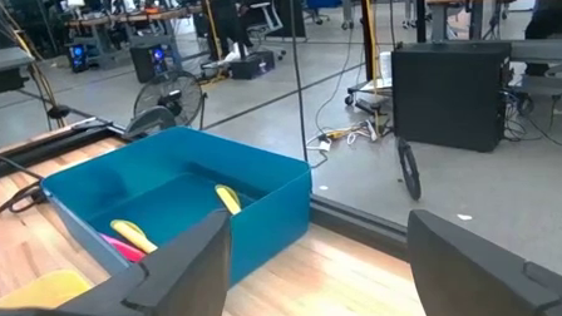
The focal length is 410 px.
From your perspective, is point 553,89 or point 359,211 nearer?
point 359,211

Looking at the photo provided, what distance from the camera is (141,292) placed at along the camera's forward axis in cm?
6.2

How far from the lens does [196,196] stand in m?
0.512

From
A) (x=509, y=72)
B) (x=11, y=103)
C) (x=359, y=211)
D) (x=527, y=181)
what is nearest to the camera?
(x=359, y=211)

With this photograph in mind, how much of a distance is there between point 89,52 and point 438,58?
5.190 m

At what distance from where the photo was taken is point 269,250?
0.368 m

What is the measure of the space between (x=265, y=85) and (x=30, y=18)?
12.026 ft

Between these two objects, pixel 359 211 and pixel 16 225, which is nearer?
pixel 359 211

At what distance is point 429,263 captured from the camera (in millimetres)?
92

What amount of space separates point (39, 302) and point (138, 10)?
5.485 metres

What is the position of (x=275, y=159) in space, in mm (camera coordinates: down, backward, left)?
(2, -432, 6)

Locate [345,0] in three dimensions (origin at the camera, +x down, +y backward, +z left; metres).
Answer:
(-2.634, -6.803, -1.084)

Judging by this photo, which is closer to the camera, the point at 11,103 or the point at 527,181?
the point at 527,181

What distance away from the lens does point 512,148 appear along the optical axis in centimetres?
233.1

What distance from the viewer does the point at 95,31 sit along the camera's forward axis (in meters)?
5.605

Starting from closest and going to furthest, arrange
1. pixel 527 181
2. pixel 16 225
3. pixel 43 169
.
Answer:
pixel 16 225 → pixel 43 169 → pixel 527 181

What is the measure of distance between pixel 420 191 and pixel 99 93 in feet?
14.294

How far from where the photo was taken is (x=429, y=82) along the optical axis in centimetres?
230.7

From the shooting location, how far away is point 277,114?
351.2 centimetres

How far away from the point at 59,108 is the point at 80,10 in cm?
490.3

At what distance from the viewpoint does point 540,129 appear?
8.162 feet

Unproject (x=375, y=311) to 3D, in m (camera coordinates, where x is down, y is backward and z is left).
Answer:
(0.115, -0.303, -0.071)

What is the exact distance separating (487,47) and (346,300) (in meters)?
2.219
